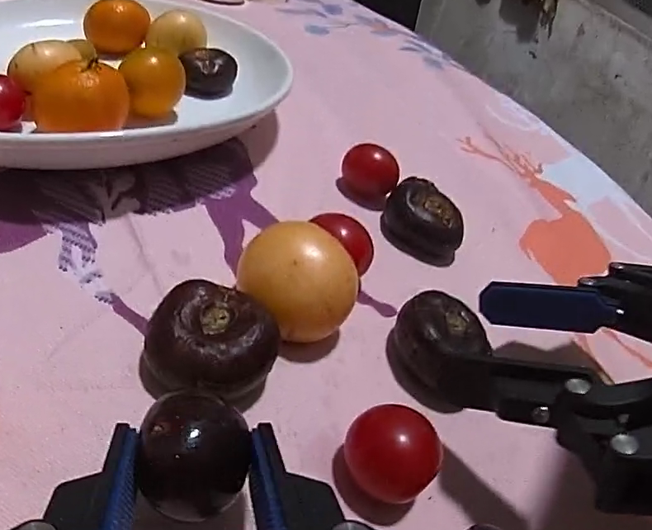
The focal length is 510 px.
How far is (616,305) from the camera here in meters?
0.186

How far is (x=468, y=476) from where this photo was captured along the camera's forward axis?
0.168m

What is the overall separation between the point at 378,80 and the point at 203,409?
39.2cm

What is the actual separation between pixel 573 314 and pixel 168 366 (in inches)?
6.32

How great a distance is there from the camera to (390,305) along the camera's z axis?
22.0cm

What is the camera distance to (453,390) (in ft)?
0.533

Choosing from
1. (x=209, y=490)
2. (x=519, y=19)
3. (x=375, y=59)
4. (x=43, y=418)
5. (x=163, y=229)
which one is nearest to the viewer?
(x=209, y=490)

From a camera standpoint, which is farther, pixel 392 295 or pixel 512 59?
pixel 512 59

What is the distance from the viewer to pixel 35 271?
0.546 ft

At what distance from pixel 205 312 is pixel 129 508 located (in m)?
0.072

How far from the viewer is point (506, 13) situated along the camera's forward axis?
59.63 inches

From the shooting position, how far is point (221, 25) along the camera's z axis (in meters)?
0.347

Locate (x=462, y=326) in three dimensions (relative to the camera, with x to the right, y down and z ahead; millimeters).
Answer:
(53, 22, 191)

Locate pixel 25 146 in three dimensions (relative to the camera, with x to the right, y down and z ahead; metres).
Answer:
(-0.112, -0.049, 0.167)

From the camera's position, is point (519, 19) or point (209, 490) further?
point (519, 19)

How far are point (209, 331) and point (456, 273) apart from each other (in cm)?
14.7

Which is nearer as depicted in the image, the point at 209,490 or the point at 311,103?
the point at 209,490

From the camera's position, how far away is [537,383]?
14.6cm

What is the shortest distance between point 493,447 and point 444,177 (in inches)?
7.63

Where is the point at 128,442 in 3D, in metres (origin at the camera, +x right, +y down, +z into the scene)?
(-0.043, 0.040, 0.102)

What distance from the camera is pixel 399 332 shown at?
0.635 feet

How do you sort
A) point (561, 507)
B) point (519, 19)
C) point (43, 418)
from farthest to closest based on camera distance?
1. point (519, 19)
2. point (561, 507)
3. point (43, 418)

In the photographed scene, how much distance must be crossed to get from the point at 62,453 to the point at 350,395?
0.099 meters
